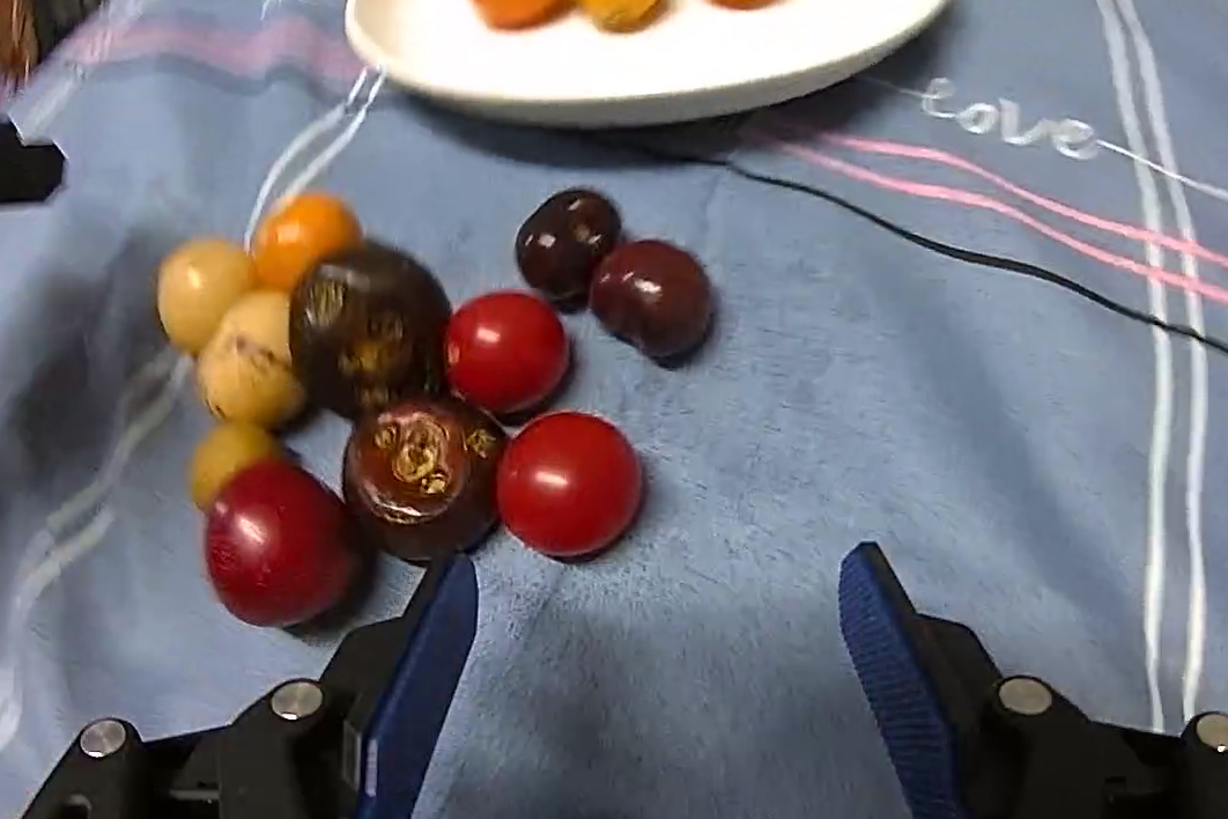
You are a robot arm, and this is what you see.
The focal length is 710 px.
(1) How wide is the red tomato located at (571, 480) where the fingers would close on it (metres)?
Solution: 0.032
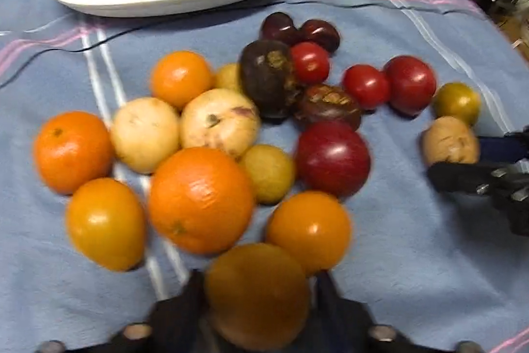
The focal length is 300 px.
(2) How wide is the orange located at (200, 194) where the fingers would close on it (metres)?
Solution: 0.043
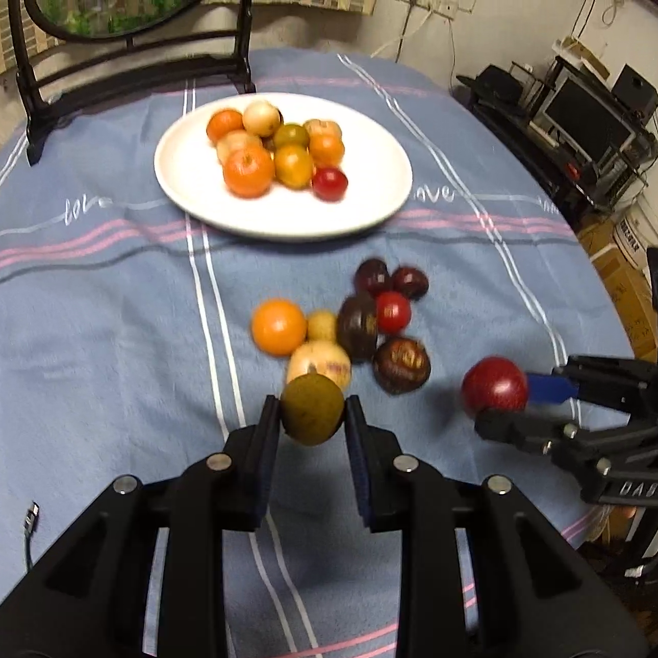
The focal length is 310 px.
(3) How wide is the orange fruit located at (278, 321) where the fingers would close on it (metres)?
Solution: 0.035
